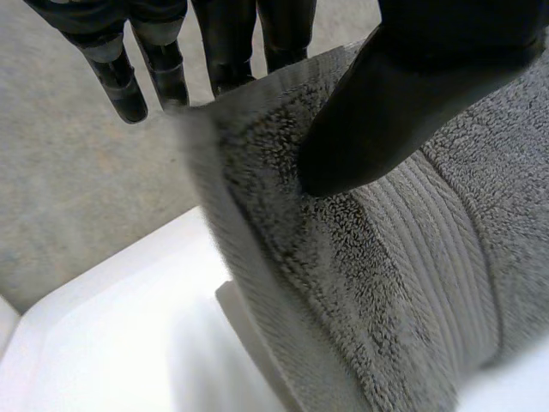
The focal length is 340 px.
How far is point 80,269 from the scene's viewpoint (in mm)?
610

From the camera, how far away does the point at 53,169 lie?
0.560m

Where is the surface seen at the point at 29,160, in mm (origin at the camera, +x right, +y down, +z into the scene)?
(-400, -78, 543)

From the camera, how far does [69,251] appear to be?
0.597m

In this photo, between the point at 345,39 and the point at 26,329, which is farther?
the point at 345,39

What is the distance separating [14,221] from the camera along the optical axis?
1.810 ft

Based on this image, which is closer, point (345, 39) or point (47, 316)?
point (47, 316)

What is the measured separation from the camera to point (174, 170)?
2.125 ft

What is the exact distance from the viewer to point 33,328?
0.496 meters

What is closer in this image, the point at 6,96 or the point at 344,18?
the point at 6,96

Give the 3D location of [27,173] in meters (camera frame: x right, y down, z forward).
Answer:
(-0.405, -0.057, 0.546)

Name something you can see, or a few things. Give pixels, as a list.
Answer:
- terry cloth (412, 258)

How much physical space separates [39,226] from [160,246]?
216mm

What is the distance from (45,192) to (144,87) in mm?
247

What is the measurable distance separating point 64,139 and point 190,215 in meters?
0.244

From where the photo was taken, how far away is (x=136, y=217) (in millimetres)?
634

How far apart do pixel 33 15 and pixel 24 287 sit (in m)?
0.440

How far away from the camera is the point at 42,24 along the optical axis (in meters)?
0.516
